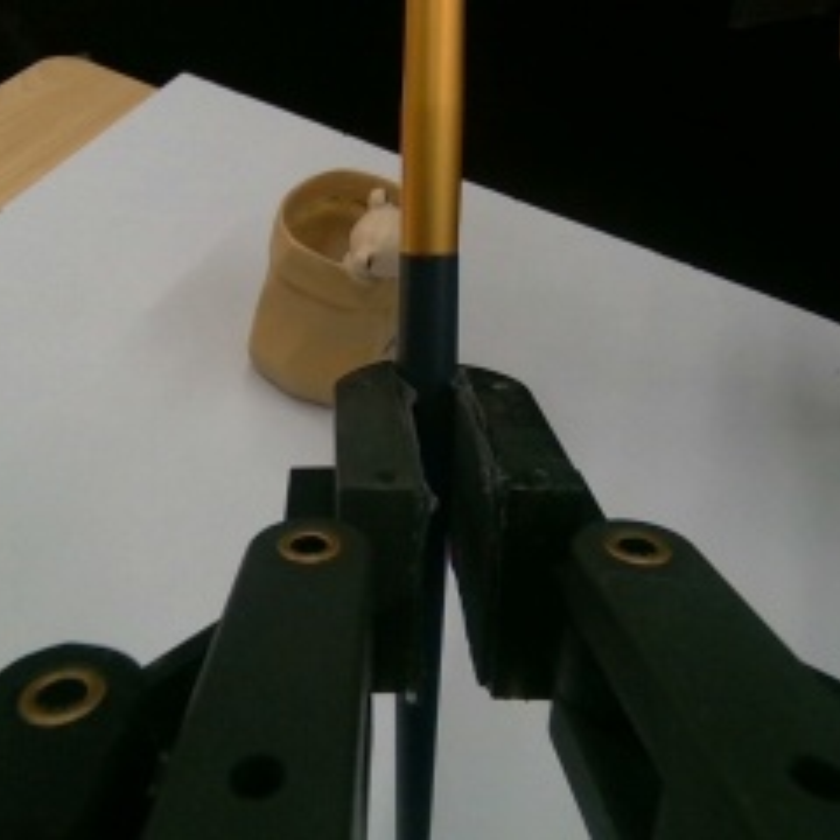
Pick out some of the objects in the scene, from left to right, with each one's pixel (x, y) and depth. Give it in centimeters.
1. tan ceramic pot: [316, 323]; 32.2 cm
2. white animal figurine: [372, 253]; 28.7 cm

